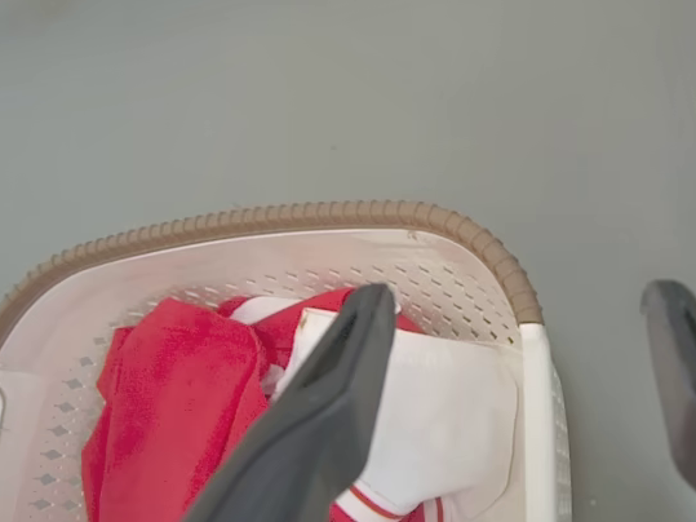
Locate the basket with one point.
column 249, row 220
